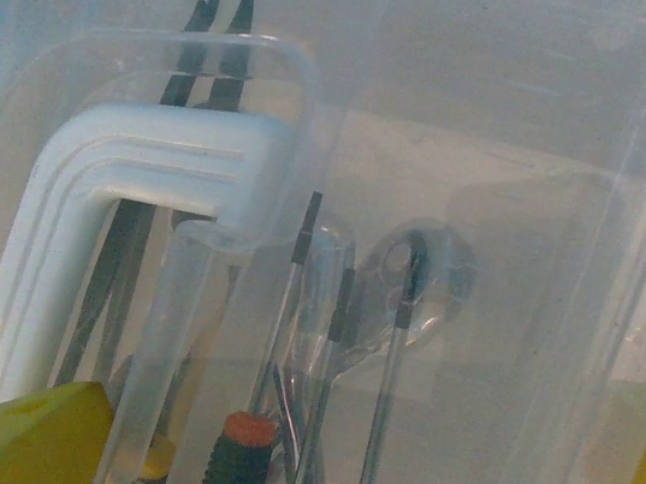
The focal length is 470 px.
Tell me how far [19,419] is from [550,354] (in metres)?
0.16

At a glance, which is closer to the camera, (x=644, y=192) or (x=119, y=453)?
(x=119, y=453)

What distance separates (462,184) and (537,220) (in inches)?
1.23

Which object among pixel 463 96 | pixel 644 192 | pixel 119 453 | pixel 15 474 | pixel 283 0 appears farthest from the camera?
pixel 283 0

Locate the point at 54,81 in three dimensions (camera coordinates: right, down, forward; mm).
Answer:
(-147, -89, 260)

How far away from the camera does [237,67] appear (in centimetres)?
21.9

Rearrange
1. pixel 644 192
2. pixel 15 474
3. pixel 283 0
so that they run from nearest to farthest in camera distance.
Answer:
pixel 15 474
pixel 644 192
pixel 283 0

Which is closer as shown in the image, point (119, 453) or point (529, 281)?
point (119, 453)

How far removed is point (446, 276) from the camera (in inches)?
7.26

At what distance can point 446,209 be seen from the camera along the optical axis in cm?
18.6

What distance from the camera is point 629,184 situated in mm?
166

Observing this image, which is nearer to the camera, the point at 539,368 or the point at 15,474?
the point at 15,474

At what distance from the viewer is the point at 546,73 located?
0.18 m

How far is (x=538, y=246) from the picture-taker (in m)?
0.17

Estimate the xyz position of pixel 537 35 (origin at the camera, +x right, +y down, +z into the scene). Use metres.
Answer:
(0.084, -0.081, 0.178)

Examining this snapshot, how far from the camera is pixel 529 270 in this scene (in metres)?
0.17

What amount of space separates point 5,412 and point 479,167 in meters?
0.16

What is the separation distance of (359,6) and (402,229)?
0.10 meters

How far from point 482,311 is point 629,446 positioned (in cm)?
10.2

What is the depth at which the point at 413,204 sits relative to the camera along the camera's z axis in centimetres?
19.0

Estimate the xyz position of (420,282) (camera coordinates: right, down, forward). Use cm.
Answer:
(3.9, 1.6, 18.6)

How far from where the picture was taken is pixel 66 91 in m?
0.26

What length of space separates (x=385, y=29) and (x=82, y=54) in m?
0.17
